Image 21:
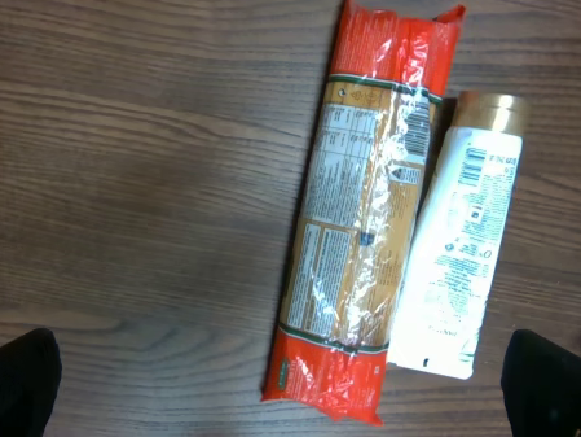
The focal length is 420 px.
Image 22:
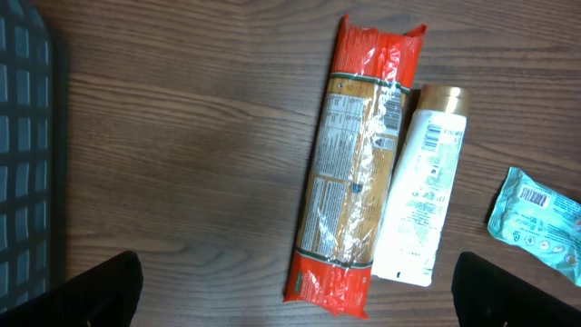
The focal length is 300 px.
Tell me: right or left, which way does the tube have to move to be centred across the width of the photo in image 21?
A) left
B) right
A) left
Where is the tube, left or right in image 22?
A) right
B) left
A) right
